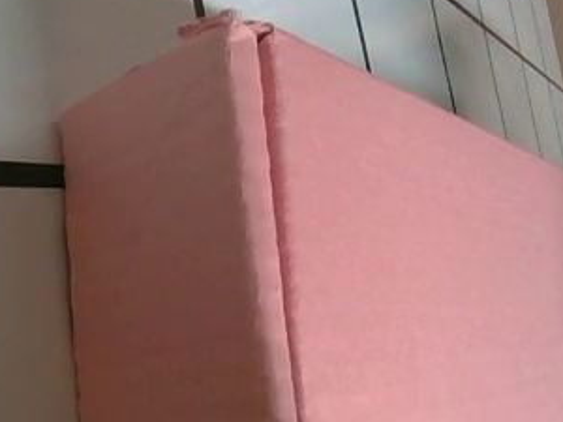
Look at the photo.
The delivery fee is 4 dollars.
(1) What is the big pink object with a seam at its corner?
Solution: A cardboard box
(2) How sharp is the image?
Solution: The image is rather soft and slightly blurry, with little fine detail.
(3) Tell me the distance between the box at (434, 329) and pixel (136, 141). Use centimeters. Return JSON.
Solution: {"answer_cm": 5.9}
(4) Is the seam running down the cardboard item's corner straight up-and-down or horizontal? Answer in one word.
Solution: Up-and-down
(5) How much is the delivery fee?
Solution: The delivery fee is 4 dollars.
(6) I'd like the distance from the camera to the box at (434, 329). Use centimeters. Return JSON.
Solution: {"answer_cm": 12.6}
